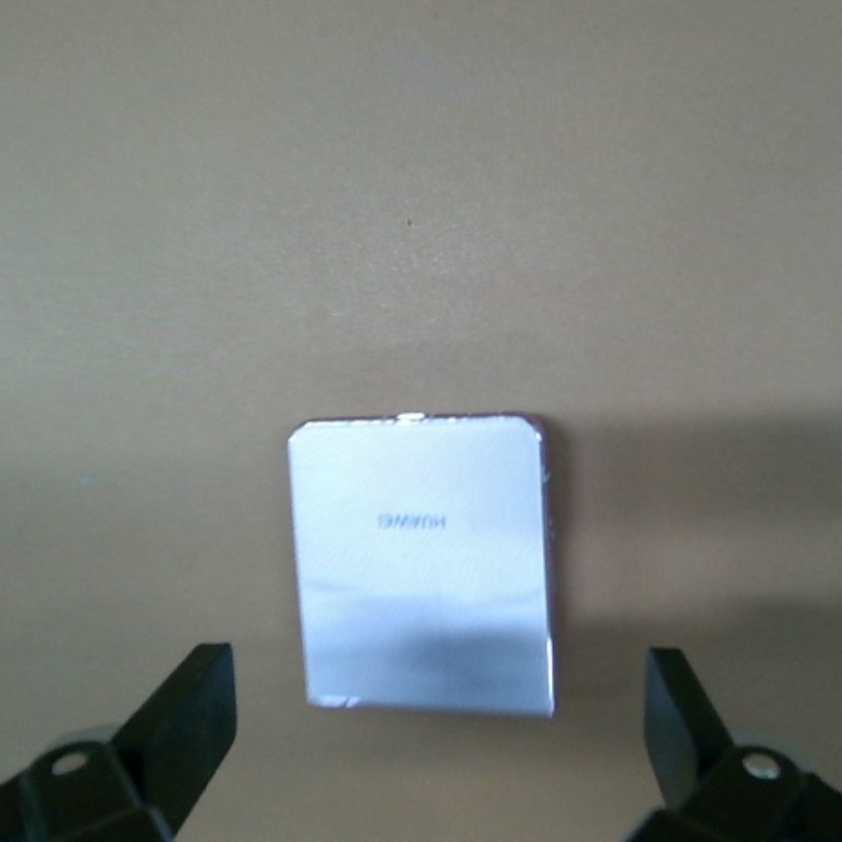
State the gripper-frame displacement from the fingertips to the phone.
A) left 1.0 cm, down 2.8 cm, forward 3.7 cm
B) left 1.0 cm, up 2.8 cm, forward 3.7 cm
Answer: B
